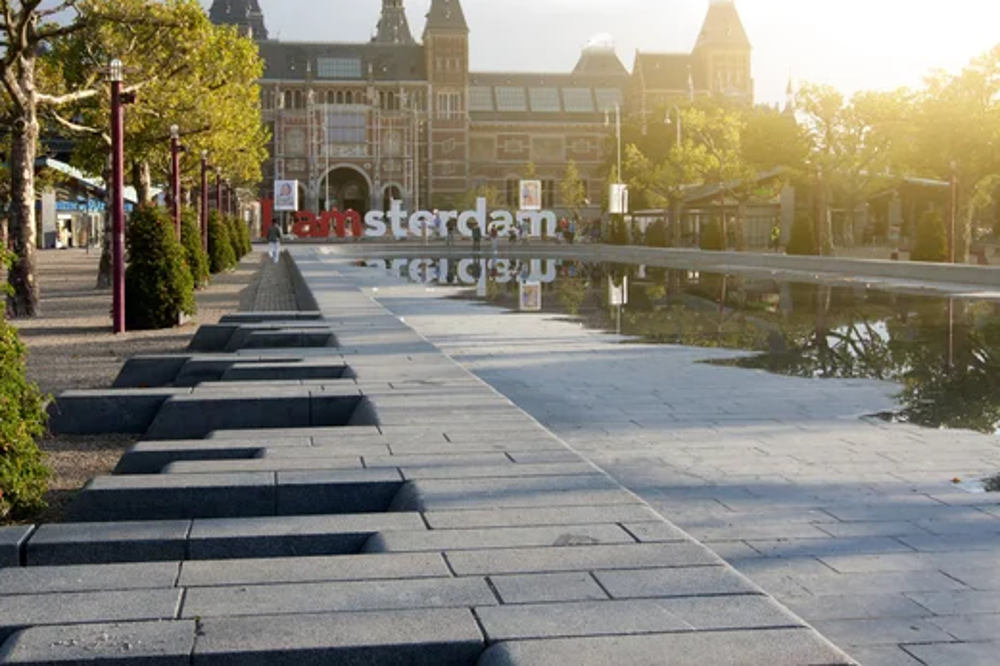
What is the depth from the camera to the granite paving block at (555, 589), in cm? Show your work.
Edges: (495, 590), (600, 586)
Real size parallel to the image plane ≈ 26.3 cm
Size in pixels = √((600 - 495)² + (590 - 586)²) = 105 px
Focal length ≈ 1130 px
Depth = focal length · real size / size in pixels = 1130 · 26.3 / 105 = 283.0 cm
